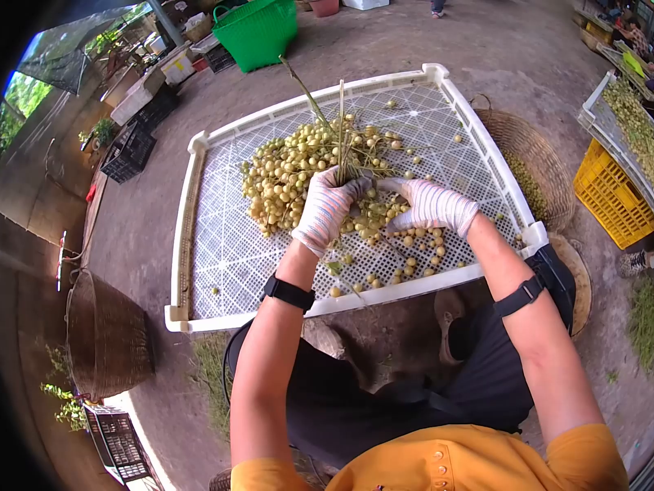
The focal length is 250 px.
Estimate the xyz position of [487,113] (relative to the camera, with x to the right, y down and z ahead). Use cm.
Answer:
(53.3, -45.4, 64.2)

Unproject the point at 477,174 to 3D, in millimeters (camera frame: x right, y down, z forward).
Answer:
(319, -154, 455)

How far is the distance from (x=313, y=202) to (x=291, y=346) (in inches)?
7.07

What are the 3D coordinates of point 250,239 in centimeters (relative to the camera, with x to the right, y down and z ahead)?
(-17.2, -1.4, 54.6)

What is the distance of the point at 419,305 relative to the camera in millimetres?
701

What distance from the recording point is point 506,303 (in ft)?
0.796

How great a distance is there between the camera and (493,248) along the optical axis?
256 mm

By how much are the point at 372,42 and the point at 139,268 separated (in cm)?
186.0

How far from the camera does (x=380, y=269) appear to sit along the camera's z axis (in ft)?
1.460

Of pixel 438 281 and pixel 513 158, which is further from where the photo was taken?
pixel 513 158

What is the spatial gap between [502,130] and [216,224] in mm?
1000

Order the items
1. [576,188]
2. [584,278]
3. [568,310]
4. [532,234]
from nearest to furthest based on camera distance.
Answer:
1. [568,310]
2. [532,234]
3. [584,278]
4. [576,188]

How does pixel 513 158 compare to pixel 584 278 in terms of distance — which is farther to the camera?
pixel 513 158

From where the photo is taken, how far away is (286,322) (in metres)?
0.285

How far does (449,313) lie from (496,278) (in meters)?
0.393

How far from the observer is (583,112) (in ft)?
1.188

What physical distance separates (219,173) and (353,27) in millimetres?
1659

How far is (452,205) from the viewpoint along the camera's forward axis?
28.7cm

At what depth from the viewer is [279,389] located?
26.7cm

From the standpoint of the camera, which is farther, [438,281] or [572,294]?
[438,281]

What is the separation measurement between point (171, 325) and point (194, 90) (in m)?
1.961

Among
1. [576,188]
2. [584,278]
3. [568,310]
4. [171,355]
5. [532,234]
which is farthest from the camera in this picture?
[171,355]

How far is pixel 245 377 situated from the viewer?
0.252 meters
